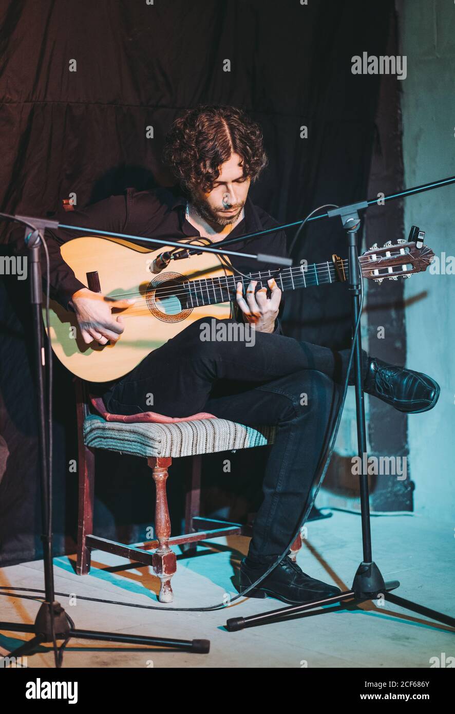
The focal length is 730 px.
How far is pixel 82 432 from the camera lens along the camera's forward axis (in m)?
2.52

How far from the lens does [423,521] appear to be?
124 inches

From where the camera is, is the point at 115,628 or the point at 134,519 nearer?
the point at 115,628

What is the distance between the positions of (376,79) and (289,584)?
7.44 feet

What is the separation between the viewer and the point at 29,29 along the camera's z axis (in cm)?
252

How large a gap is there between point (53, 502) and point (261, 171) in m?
1.55

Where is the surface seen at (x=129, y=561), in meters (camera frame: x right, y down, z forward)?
(-0.36, 0.76, 2.69)

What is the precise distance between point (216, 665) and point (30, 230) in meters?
1.08

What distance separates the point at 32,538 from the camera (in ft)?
8.79

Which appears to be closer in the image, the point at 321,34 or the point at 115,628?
the point at 115,628

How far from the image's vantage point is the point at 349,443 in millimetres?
3342

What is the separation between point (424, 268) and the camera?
2.06 m

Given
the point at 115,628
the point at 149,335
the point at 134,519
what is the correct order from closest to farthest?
the point at 115,628, the point at 149,335, the point at 134,519

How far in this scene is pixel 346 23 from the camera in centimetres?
317

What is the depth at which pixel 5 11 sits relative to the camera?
2.46 metres

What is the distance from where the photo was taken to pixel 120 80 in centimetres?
274

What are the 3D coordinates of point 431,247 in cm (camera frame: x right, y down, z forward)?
(88, -47, 312)

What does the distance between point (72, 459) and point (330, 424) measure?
1.06 metres

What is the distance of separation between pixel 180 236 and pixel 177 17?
3.07ft

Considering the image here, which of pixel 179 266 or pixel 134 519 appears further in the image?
pixel 134 519

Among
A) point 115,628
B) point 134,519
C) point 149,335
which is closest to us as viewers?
point 115,628

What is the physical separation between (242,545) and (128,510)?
1.56 ft

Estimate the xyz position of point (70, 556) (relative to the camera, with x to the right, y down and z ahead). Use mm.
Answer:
(-596, 756, 2750)
